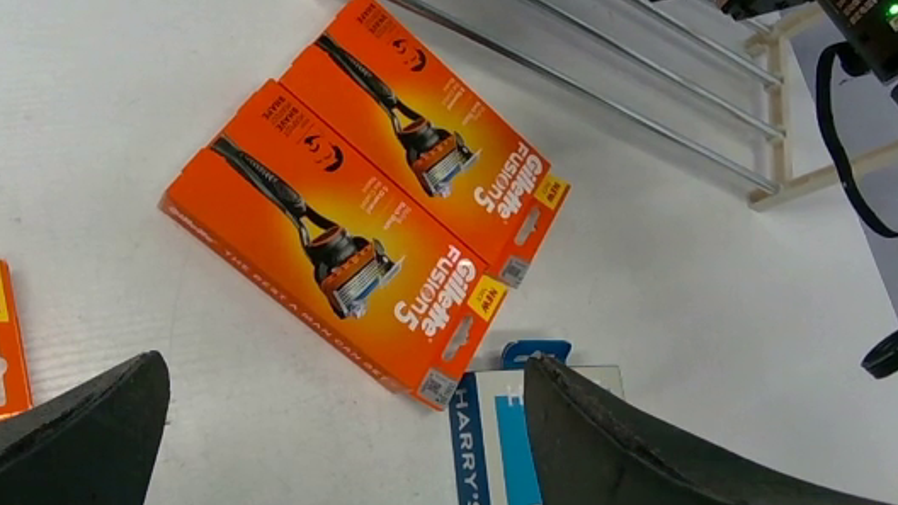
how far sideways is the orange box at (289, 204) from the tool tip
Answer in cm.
I'd say 4.3 centimetres to the left.
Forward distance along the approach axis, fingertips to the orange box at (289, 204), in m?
That'd be 0.192 metres.
